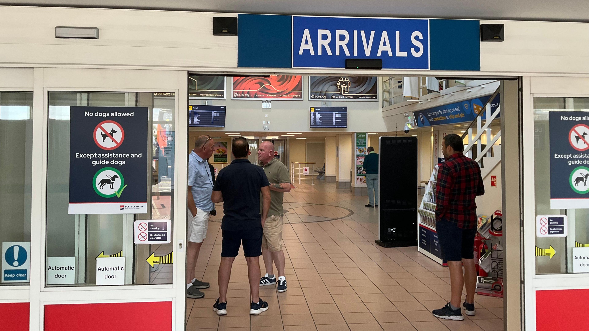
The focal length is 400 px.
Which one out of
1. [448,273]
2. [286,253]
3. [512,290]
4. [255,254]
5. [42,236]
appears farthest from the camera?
[286,253]

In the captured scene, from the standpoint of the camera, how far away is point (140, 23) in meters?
2.35

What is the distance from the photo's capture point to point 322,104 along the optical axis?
41.9ft

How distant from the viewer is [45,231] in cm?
232

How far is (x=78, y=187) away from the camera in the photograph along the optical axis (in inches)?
91.5

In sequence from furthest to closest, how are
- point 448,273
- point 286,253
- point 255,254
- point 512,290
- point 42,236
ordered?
point 286,253
point 448,273
point 255,254
point 512,290
point 42,236

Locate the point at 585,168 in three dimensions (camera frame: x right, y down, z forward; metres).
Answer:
(1.91, 0.02, 2.63)

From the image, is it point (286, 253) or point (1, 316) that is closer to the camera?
point (1, 316)

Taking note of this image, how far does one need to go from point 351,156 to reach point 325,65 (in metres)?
12.9

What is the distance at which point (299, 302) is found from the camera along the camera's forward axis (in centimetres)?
383

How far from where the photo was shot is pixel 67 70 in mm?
2324

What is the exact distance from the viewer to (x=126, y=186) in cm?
235

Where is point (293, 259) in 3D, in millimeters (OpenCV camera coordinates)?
(-16, 1294, 5523)

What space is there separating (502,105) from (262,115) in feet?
32.3

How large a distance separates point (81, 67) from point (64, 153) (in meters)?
0.51

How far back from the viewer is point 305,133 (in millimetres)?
15242

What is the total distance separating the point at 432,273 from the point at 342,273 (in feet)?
3.54

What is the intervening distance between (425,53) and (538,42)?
0.75 m

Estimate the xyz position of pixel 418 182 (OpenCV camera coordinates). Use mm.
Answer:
(4647, 627, 14945)

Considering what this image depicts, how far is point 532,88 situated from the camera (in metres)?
2.58

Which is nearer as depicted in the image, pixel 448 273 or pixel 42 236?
pixel 42 236

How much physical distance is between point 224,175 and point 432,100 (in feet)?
25.7

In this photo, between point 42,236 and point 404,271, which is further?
point 404,271
